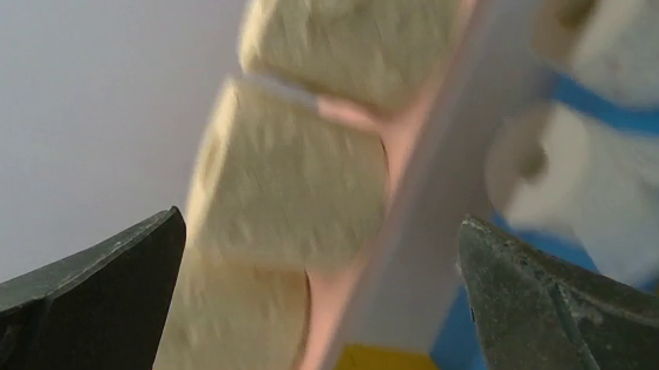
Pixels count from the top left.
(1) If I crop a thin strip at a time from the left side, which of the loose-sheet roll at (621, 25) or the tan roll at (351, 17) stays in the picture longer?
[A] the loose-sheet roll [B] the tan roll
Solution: [A] the loose-sheet roll
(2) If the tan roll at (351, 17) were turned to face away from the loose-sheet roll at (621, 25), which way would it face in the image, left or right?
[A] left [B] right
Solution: [A] left
